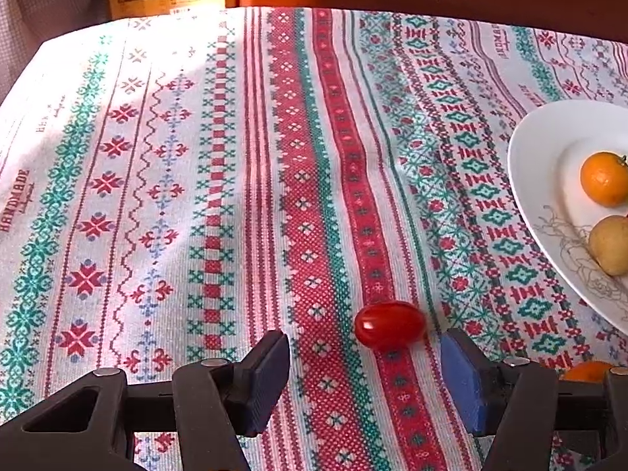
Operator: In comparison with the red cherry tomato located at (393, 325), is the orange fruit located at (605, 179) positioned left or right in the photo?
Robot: right
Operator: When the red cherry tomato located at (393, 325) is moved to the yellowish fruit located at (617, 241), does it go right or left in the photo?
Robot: right
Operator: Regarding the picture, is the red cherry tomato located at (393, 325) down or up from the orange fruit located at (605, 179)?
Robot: down
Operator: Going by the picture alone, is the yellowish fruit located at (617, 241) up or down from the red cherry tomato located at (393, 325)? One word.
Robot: up
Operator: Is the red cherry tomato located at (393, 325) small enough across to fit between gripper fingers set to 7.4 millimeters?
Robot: no
